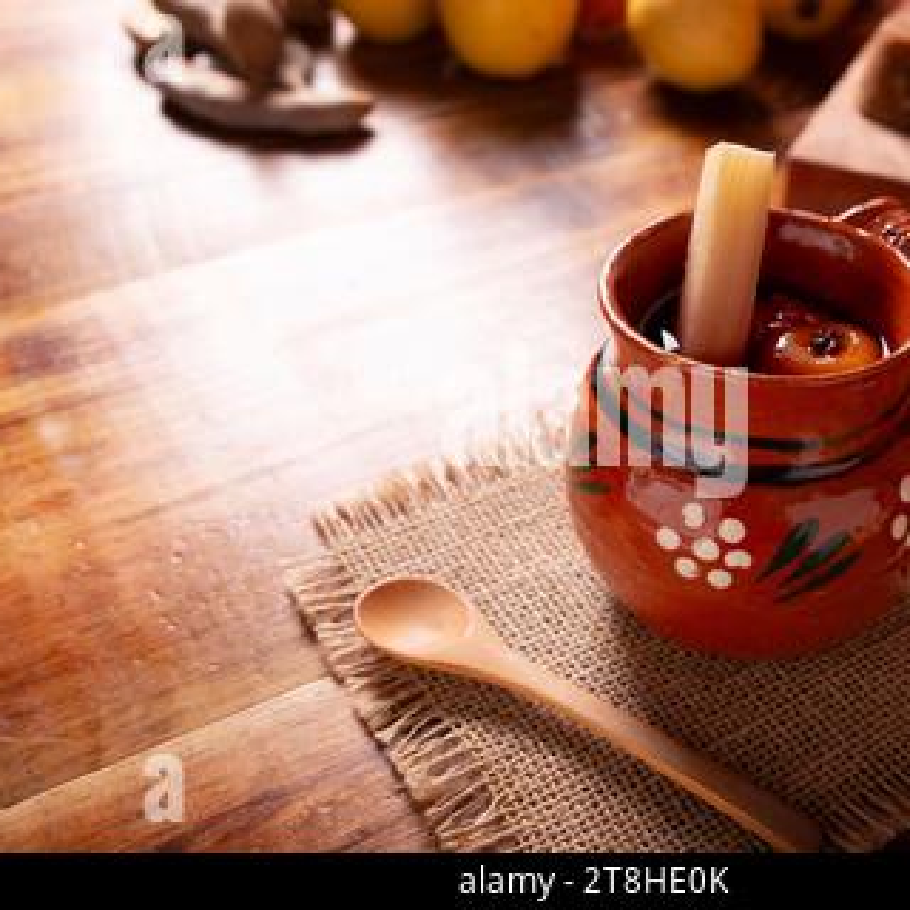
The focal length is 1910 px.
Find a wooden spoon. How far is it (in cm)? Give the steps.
Pixel: (487, 658)
Edge pixels: (362, 595), (817, 846)
Size in the image = sqrt((817 - 362)^2 + (846 - 595)^2) = 520 px
Real size: about 13.1 cm
Depth = focal length * real size / size in the image = 1910 * 13.1 / 520 = 48.1 cm
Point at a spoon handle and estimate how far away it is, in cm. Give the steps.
Pixel: (664, 757)
Edge pixels: (496, 661), (820, 846)
Size in the image = sqrt((820 - 496)^2 + (846 - 661)^2) = 373 px
Real size: about 8.9 cm
Depth = focal length * real size / size in the image = 1910 * 8.9 / 373 = 45.6 cm
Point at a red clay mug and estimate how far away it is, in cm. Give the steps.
Pixel: (789, 450)
Edge pixels: (675, 638), (880, 200)
Size in the image = sqrt((880 - 675)^2 + (638 - 200)^2) = 484 px
Real size: about 11.6 cm
Depth = focal length * real size / size in the image = 1910 * 11.6 / 484 = 45.8 cm
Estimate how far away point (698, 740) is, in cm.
47.2
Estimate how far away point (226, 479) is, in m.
0.548
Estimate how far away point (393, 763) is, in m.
0.469
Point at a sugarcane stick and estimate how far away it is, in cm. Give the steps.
Pixel: (726, 254)
Edge pixels: (709, 362), (740, 146)
Size in the image = sqrt((740 - 709)^2 + (362 - 146)^2) = 218 px
Real size: about 5.1 cm
Depth = focal length * real size / size in the image = 1910 * 5.1 / 218 = 44.7 cm
